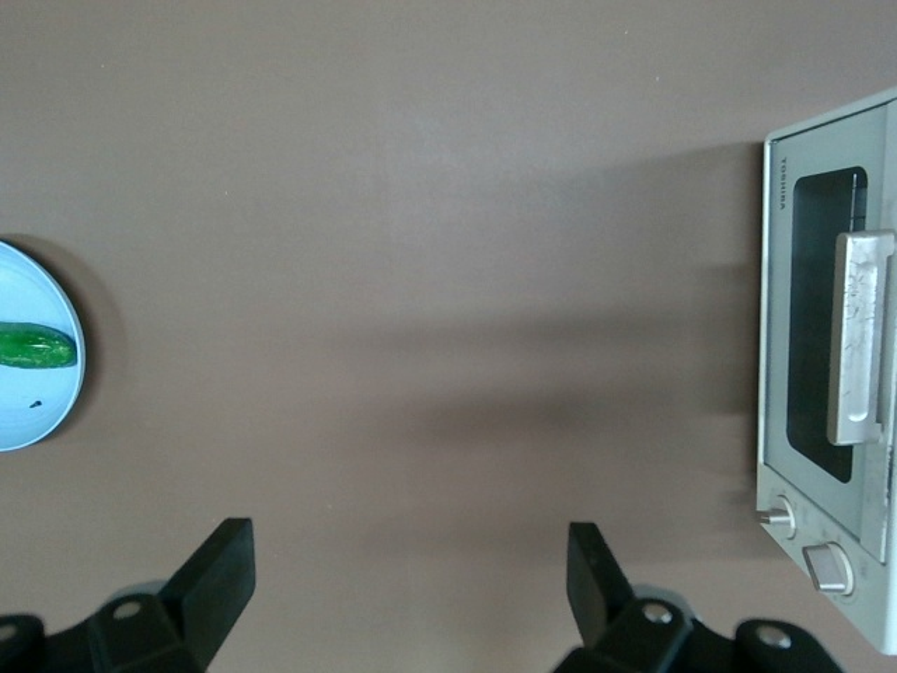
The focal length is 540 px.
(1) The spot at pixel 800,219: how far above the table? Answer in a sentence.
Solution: Relative to the table, the height of the spot at pixel 800,219 is 8.4 centimetres.
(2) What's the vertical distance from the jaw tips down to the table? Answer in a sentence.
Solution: To bring its tips level with the table, the hand must descend 38.8 centimetres.
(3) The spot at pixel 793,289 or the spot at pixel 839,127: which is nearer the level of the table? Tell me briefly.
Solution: The one that's lower is the spot at pixel 793,289.
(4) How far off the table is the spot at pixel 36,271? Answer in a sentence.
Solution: Relative to the table, the height of the spot at pixel 36,271 is 2.1 centimetres.
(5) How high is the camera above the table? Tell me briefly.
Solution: The lens's height over the table is 53.0 centimetres.
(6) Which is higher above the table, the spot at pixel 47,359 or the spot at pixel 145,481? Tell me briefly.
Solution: The one that's higher is the spot at pixel 47,359.
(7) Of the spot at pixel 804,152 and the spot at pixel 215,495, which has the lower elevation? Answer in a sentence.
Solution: Of the spot at pixel 804,152 and the spot at pixel 215,495, the spot at pixel 215,495 is lower.
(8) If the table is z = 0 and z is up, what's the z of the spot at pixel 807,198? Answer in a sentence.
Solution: Measured up from the table, the spot at pixel 807,198 is at 9.2 centimetres.
